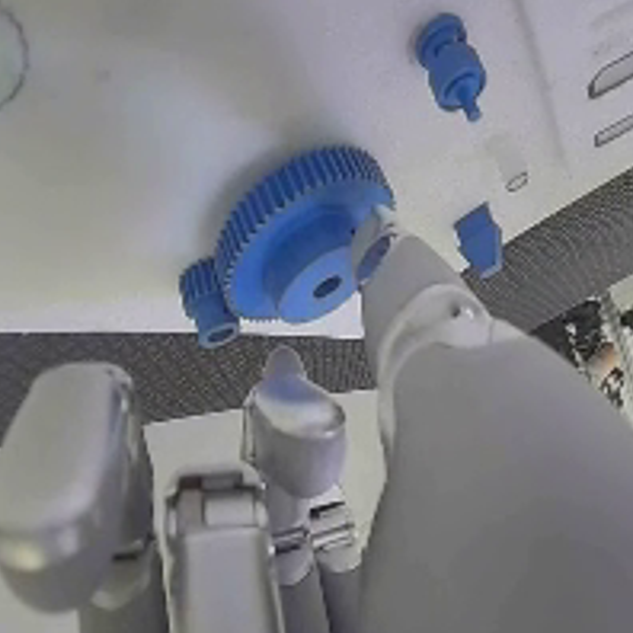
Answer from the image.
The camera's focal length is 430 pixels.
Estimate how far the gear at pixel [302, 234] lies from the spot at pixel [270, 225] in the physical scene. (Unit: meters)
0.010 meters

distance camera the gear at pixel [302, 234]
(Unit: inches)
5.1 inches

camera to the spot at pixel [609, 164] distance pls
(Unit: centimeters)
17.9 centimeters

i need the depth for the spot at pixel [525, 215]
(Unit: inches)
8.3 inches

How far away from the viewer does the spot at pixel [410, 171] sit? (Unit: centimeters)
14.9 centimeters

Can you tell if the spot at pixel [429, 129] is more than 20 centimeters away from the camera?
No

